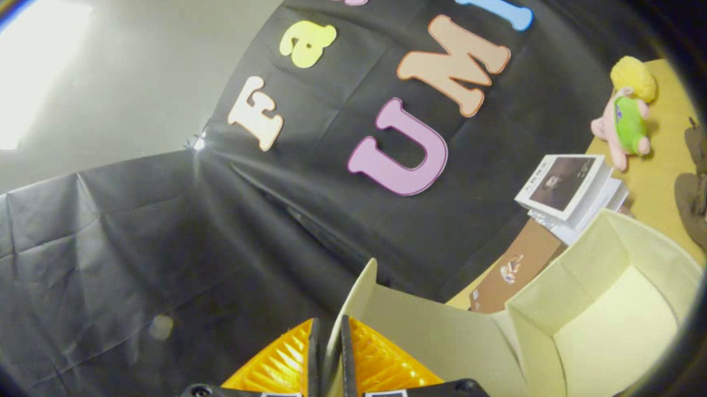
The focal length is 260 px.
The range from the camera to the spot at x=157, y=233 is 32.8 inches.
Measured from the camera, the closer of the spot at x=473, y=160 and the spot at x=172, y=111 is the spot at x=473, y=160.
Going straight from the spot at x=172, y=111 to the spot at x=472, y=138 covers 59.6 inches.
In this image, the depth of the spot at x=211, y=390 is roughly 2.1 inches.
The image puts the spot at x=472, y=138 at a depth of 32.8 inches.
